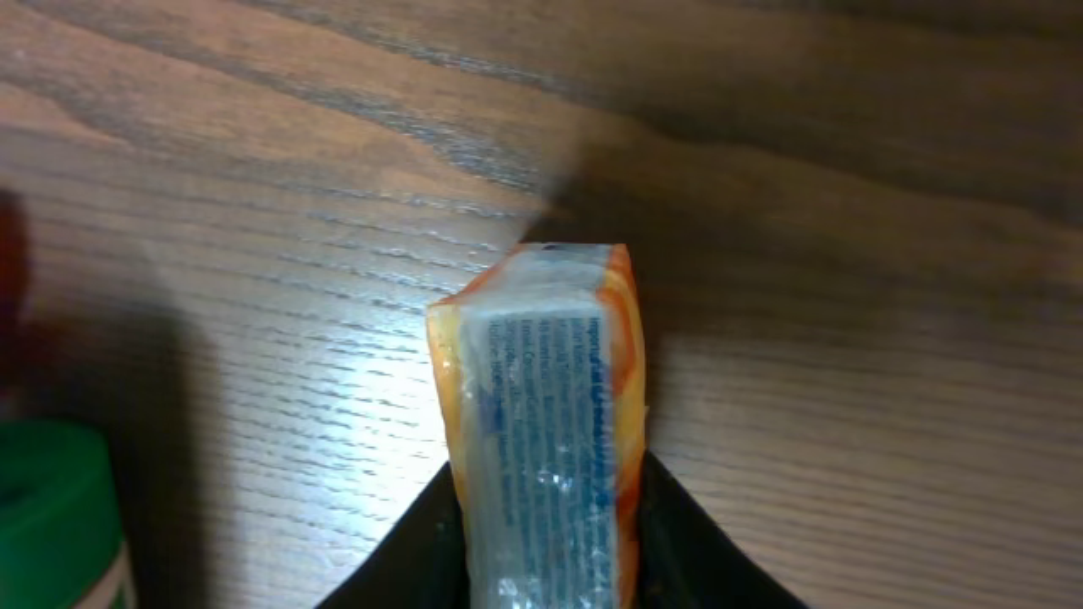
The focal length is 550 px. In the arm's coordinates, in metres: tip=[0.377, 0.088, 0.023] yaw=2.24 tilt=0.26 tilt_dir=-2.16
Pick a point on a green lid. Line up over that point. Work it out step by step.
Green lid: at (58, 501)
Spot straight below the gripper: (535, 503)
Gap right in the picture: about -0.099 m
Gap up in the picture: about -0.009 m
Picture right, in the arm's axes = (cos(yaw), sin(yaw)) = (cos(2.24), sin(2.24)) = (-0.620, 0.784)
Picture up, in the arm's axes = (-sin(yaw), cos(yaw)) = (-0.784, -0.620)
Move = gap right * picture right + gap up * picture up = -0.099 * (-0.620, 0.784) + (-0.009) * (-0.784, -0.620) = (0.068, -0.072) m
New position = tip + move = (0.377, 0.088) + (0.068, -0.072) = (0.445, 0.016) m
Length of the move = sqrt(0.068^2 + (-0.072)^2) = 0.099 m
Lined up to begin with (within 0.02 m)? 0.099 >= 0.02, so no
